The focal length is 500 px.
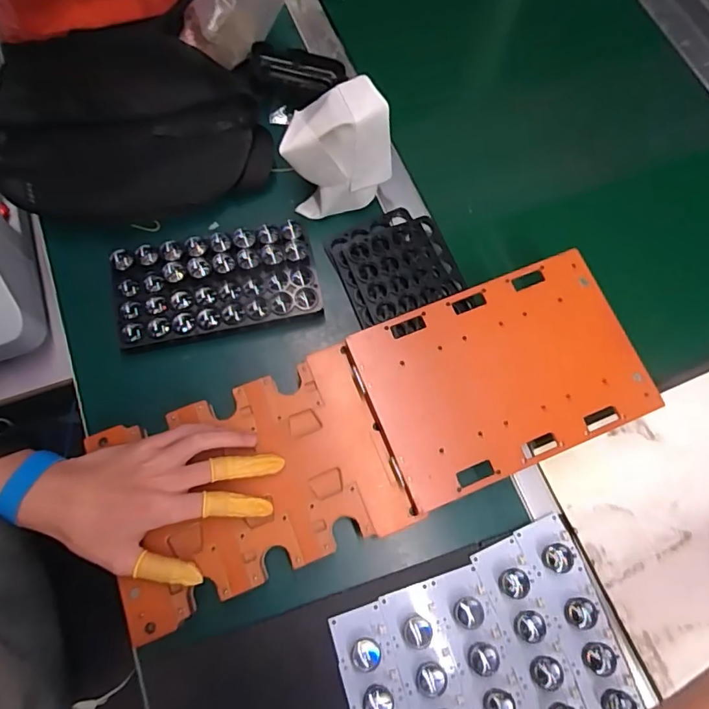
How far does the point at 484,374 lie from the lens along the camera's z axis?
43.5 cm

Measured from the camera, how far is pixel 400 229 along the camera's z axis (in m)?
0.528

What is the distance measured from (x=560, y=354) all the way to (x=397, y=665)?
11.49 inches

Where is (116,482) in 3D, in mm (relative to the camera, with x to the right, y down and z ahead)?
(-181, 98, 382)

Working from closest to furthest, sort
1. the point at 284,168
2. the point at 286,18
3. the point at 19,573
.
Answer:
the point at 19,573 → the point at 284,168 → the point at 286,18

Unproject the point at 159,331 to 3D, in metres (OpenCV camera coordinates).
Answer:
(-0.185, -0.022, 0.476)

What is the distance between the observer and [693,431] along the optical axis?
1.542ft

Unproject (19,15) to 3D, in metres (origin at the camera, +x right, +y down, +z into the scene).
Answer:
(-0.348, -0.352, 0.521)

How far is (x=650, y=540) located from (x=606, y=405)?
0.128 m

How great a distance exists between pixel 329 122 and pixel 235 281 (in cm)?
17.0

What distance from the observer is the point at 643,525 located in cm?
44.4

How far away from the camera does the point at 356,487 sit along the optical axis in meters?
0.421

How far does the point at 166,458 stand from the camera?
396mm

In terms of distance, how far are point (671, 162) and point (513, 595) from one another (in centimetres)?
51.6

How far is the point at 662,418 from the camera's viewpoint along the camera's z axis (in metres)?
0.472

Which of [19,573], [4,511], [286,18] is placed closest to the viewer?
[4,511]

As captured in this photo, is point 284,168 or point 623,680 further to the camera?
point 284,168

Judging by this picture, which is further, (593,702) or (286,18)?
(286,18)

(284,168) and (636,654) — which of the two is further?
(284,168)

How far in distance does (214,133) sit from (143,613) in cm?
45.0

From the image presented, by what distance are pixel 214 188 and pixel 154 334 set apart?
170mm

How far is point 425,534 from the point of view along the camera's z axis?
0.448 m

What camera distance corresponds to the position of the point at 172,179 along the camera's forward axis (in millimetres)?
525
